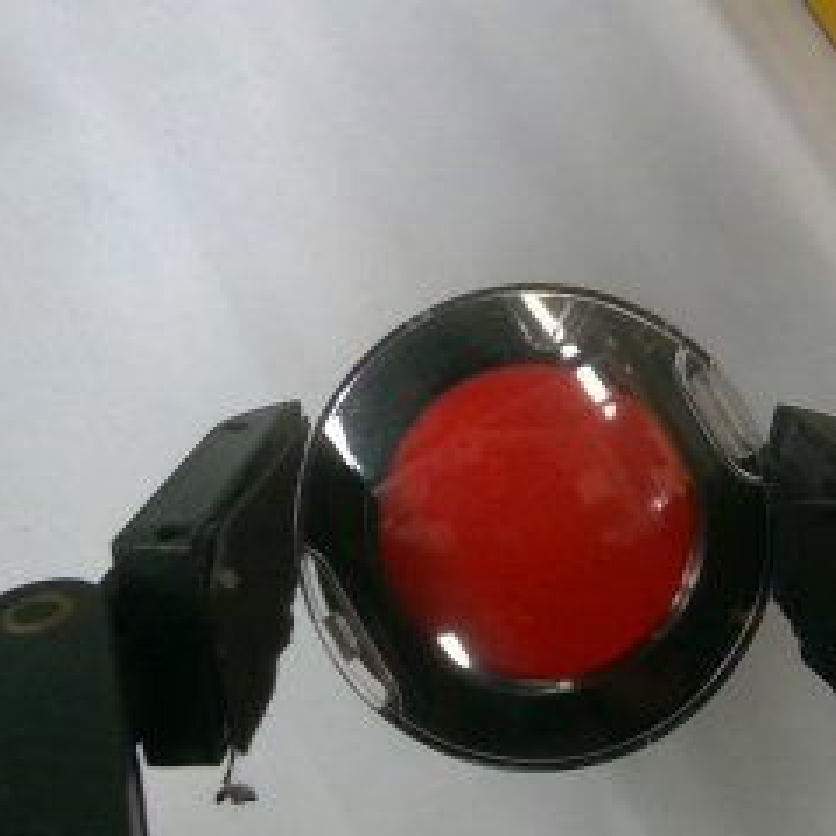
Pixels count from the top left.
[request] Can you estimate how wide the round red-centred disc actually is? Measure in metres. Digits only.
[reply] 0.033
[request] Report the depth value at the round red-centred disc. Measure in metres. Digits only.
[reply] 0.081
